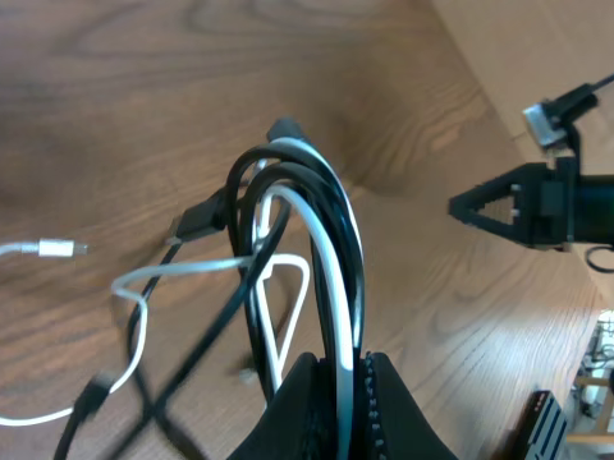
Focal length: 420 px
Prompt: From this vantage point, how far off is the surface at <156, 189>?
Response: The surface at <156, 189> has a depth from the camera of 38.7 centimeters.

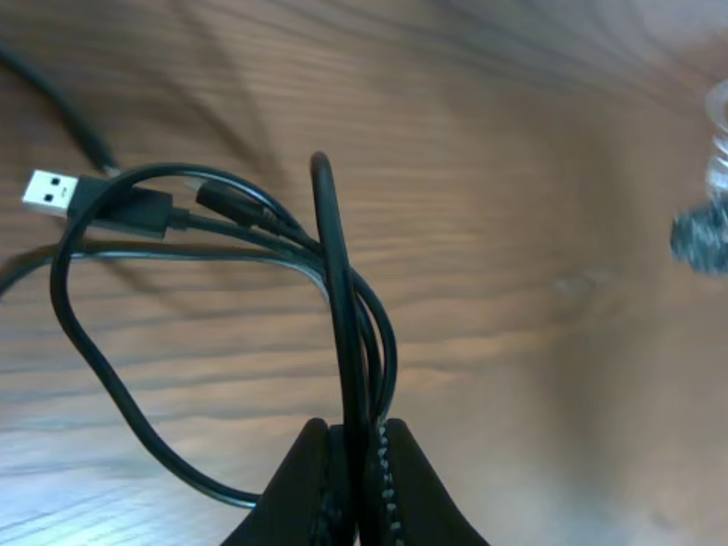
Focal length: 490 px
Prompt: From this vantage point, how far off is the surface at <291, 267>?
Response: The surface at <291, 267> has a depth from the camera of 23.8 centimeters.

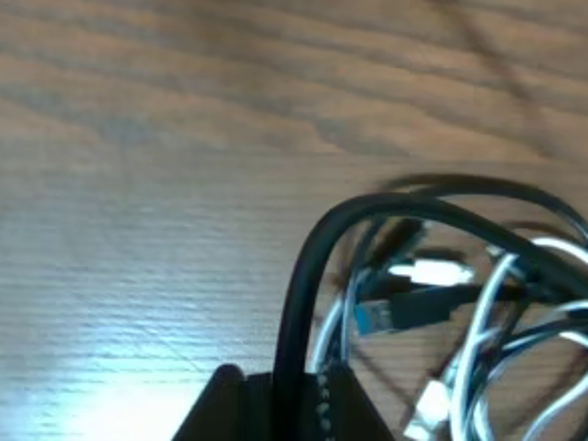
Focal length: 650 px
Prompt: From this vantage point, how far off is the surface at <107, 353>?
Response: The surface at <107, 353> has a depth from the camera of 24.5 centimeters.

